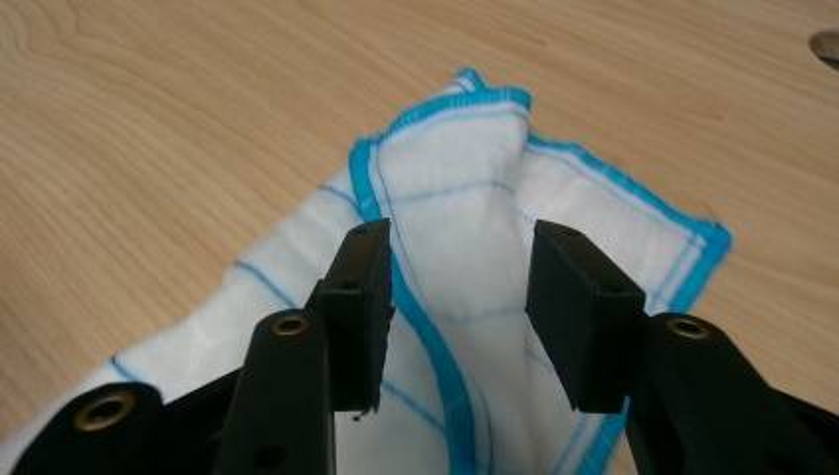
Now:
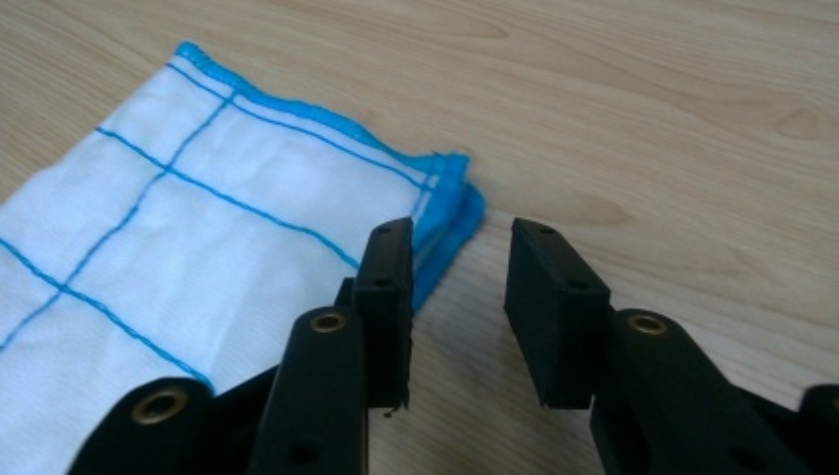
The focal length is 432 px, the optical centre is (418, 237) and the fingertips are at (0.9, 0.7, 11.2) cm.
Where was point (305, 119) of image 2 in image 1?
[575, 157]
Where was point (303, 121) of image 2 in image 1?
[575, 159]
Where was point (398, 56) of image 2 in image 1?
[632, 117]
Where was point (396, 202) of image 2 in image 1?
[661, 246]
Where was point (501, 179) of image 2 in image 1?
[737, 232]
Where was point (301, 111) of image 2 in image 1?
[574, 149]
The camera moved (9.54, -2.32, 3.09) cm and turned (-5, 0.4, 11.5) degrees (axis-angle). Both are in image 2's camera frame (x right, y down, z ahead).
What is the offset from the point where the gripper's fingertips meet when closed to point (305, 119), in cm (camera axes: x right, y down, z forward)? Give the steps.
Match in image 1: (575, 157)
Lens distortion: small
Corrected for the turn = (575, 157) rotated by (5, -0.4, -11.5) degrees = (552, 87)
Disparity in x = 552 − 305 = 247 px
Pixels from centre = 552 − 418 = 134 px
Depth = (focal length × move right − pixels from centre × move ahead) / disparity = (432 × 9.54 − 134 × 3.09) / 247 = (4121.28 − 414.06) / 247 = 3707.22 / 247 = 15.0 cm
Right of the camera = (x − centre x) × depth / focal length = (305 − 418) × 15.0 / 432 = -3.9 cm
Down from the camera = (y − centre y) × depth / focal length = (119 − 237) × 15.0 / 432 = -4.1 cm
From the fingertips = (right, down, depth) − fingertips = (-3.9, -4.1, 15.0) − (0.9, 0.7, 11.2) = (-4.8, -4.8, 3.8) cm
Between the fingers? no
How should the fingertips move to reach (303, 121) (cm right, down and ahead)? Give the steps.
Match in image 1: (575, 159)
Lens distortion: small
Corrected for the turn = (575, 159) rotated by (5, -0.4, -11.5) degrees = (552, 89)
Disparity in x = 552 − 303 = 249 px
Pixels from centre = 552 − 418 = 134 px
Depth = (focal length × move right − pixels from centre × move ahead) / disparity = (432 × 9.54 − 134 × 3.09) / 249 = (4121.28 − 414.06) / 249 = 3707.22 / 249 = 14.9 cm
Right of the camera = (x − centre x) × depth / focal length = (303 − 418) × 14.9 / 432 = -4.0 cm
Down from the camera = (y − centre y) × depth / focal length = (121 − 237) × 14.9 / 432 = -4.0 cm
From the fingertips = (right, down, depth) − fingertips = (-4.0, -4.0, 14.9) − (0.9, 0.7, 11.2) = (-4.9, -4.7, 3.7) cm
Between the fingers? no
